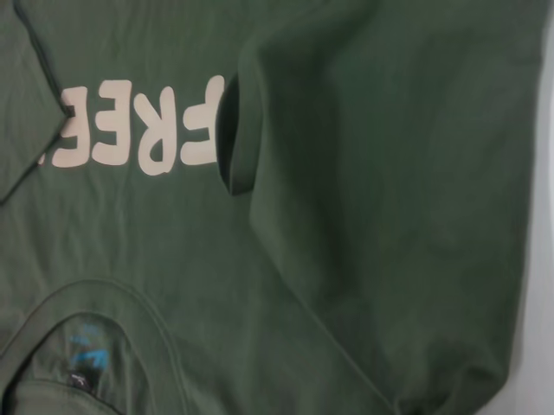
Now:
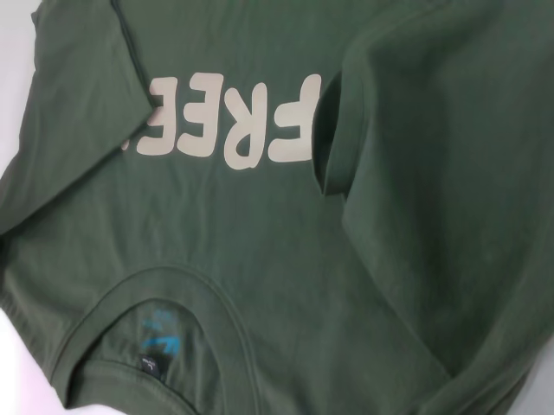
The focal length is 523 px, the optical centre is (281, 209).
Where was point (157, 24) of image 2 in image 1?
[64, 33]
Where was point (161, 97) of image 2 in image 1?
[72, 107]
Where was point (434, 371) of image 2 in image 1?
[343, 357]
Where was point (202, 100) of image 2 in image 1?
[113, 108]
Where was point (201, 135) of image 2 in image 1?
[114, 143]
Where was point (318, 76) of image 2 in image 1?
[221, 77]
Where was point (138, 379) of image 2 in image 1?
[69, 395]
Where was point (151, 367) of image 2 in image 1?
[82, 383]
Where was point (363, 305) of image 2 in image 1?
[278, 300]
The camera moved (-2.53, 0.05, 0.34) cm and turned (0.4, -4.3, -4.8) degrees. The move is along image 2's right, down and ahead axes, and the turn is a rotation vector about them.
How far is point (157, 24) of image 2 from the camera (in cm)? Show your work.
Match in image 1: (64, 33)
Lens distortion: small
With the camera's turn undone = (64, 33) rotated by (-0.4, 4.3, 4.8) degrees = (124, 26)
Shift in x = 124 − 157 = -33 px
Pixels from centre = 124 − 281 = -157 px
Depth = (focal length × move right − pixels from centre × move ahead) ÷ shift = (523 × (-2.53) − (-157) × 0.34) ÷ (-33) = (-1323.19 − (-53.38)) ÷ (-33) = -1269.81 ÷ (-33) = 38.5 cm
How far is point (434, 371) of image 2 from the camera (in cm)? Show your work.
Match in image 1: (343, 357)
Lens distortion: small
With the camera's turn undone = (343, 357) rotated by (-0.4, 4.3, 4.8) degrees = (370, 369)
Shift in x = 370 − 434 = -64 px
Pixels from centre = 370 − 281 = 89 px
Depth = (focal length × move right − pixels from centre × move ahead) ÷ shift = (523 × (-2.53) − 89 × 0.34) ÷ (-64) = (-1323.19 − 30.26) ÷ (-64) = -1353.45 ÷ (-64) = 21.1 cm
